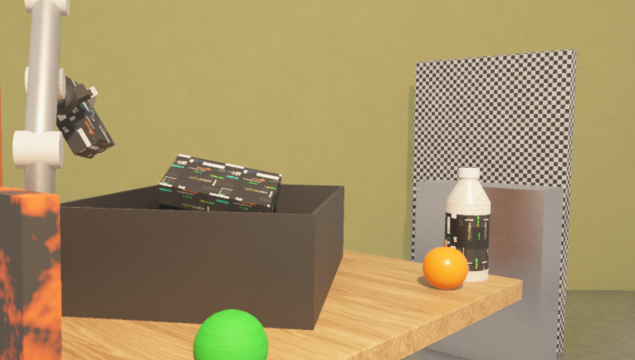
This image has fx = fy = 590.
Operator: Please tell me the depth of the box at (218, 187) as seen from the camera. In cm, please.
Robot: 88.6 centimetres
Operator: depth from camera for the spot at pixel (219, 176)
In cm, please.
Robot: 90.8 centimetres
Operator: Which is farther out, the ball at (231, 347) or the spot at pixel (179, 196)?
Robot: the spot at pixel (179, 196)
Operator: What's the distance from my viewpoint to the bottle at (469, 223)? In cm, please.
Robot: 82.8 centimetres
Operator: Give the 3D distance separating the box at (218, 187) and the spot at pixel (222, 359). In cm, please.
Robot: 46.9 centimetres
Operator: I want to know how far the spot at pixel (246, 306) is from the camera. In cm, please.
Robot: 61.6 centimetres
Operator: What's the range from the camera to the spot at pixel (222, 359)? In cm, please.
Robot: 44.0 centimetres
